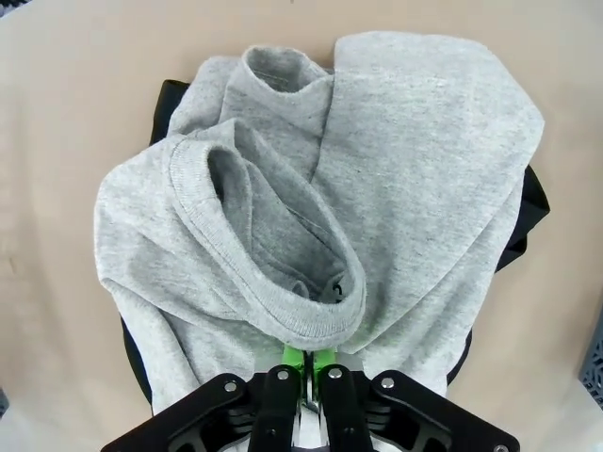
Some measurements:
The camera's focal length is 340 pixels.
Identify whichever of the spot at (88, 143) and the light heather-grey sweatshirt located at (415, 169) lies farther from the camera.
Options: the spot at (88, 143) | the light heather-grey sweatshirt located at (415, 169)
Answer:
the spot at (88, 143)
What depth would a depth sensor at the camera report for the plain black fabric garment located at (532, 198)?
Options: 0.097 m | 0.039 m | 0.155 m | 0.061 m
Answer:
0.155 m
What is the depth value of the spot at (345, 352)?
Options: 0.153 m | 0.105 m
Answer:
0.153 m
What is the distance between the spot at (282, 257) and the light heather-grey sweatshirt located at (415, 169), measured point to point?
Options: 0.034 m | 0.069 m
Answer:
0.069 m
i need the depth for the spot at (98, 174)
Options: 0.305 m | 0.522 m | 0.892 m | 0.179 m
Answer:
0.179 m
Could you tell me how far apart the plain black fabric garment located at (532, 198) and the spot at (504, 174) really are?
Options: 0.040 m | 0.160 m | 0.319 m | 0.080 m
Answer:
0.040 m
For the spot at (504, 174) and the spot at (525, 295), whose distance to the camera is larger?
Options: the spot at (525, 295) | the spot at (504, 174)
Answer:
the spot at (525, 295)
